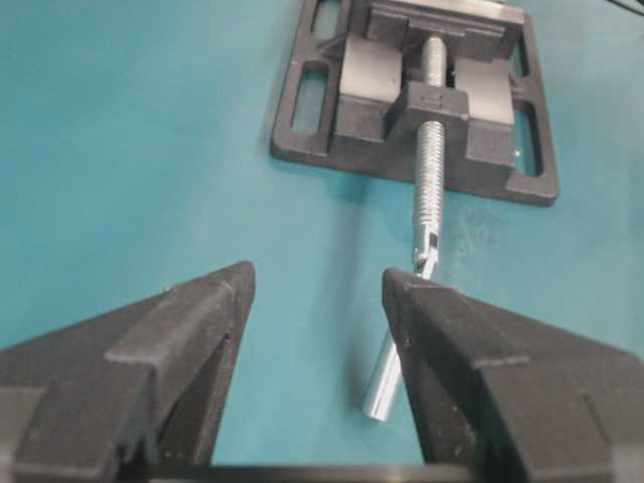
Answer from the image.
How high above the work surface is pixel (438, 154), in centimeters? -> 4.1 centimetres
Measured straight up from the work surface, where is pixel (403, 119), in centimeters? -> 4.0 centimetres
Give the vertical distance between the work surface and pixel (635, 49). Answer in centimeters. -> 0.0 centimetres
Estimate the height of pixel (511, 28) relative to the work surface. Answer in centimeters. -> 4.7 centimetres
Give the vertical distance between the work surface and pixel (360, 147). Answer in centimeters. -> 1.8 centimetres
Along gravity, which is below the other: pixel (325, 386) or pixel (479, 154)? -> Pixel (325, 386)
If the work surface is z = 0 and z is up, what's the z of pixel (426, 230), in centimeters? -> 4.2 centimetres
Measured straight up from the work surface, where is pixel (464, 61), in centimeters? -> 2.7 centimetres
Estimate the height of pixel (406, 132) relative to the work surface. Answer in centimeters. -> 3.3 centimetres
